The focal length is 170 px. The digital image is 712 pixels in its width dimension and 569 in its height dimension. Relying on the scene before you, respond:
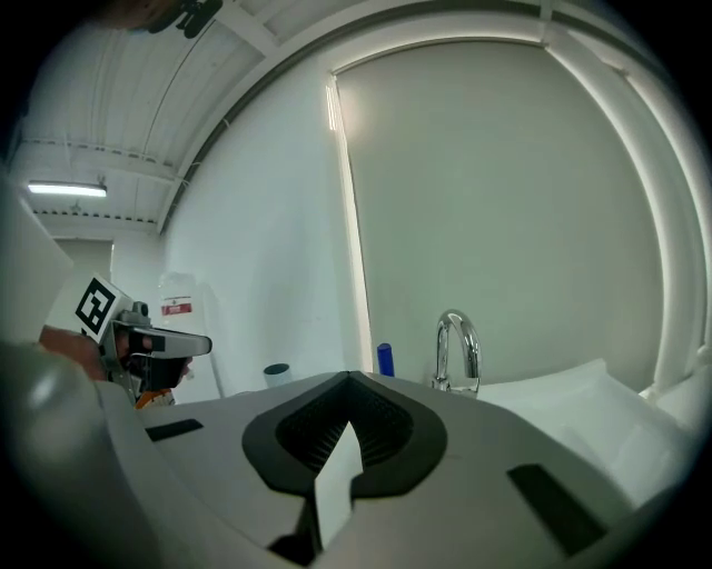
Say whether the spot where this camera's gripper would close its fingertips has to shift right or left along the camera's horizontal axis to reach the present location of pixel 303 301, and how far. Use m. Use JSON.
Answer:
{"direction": "left", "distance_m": 0.152}

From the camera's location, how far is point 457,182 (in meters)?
0.438

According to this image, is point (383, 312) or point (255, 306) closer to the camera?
point (383, 312)

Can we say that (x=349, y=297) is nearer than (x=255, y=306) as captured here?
Yes

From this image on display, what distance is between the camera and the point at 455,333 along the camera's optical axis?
447 mm

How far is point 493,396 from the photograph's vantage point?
0.921ft

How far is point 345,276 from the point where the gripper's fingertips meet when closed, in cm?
41.4

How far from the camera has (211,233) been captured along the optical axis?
2.830 feet

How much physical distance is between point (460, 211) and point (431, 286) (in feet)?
0.821

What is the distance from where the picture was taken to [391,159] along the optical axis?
0.528 metres

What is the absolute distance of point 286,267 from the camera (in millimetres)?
545

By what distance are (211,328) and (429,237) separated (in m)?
1.245

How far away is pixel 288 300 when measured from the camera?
540mm

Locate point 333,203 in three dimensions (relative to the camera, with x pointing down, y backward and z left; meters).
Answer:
(-0.263, -0.499, 0.066)

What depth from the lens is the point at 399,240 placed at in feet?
1.717

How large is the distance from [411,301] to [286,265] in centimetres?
42.6

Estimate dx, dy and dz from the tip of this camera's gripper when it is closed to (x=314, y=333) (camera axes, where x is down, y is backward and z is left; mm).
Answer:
(91, -387, 114)

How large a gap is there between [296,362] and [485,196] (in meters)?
0.819

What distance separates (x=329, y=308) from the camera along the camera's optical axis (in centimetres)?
46.9

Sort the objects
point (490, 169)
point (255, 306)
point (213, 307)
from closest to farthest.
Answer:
point (490, 169) < point (255, 306) < point (213, 307)

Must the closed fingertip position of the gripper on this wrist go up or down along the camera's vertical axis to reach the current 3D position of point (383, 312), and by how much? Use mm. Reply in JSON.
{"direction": "down", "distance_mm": 34}

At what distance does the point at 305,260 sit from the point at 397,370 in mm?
470

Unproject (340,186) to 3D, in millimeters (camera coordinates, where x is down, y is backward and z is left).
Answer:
(-371, -564, 48)

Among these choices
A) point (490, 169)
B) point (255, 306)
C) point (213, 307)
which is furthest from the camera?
point (213, 307)

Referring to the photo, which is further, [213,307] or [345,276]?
[213,307]

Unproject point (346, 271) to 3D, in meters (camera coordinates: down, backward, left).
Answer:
(-0.047, -0.520, 0.023)

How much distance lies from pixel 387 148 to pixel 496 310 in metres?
0.679
